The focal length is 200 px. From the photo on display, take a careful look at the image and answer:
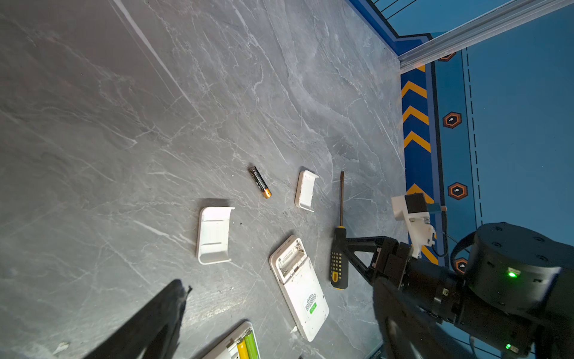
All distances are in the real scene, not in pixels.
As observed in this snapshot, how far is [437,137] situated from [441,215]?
0.224 m

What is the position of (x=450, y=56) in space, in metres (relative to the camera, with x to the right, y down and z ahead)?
(0.519, -0.339, 0.608)

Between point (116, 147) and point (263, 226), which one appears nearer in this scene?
point (116, 147)

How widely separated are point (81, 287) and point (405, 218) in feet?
1.220

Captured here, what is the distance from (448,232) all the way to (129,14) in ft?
2.646

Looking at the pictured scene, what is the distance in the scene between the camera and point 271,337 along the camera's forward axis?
10.46 inches

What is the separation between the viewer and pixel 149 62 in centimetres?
19.4

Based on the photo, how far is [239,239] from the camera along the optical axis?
244mm

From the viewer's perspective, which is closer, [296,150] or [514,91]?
[296,150]

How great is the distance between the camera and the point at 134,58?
0.187 m

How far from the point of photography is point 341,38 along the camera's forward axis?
16.66 inches

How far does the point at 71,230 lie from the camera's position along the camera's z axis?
0.505 ft

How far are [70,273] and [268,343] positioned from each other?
0.226 meters

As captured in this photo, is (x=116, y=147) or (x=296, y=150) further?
(x=296, y=150)

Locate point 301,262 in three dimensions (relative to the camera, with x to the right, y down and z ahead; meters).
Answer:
(0.031, 0.116, 0.288)

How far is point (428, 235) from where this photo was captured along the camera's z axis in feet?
0.946

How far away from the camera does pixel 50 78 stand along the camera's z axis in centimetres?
15.2

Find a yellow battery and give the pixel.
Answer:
(242,348)
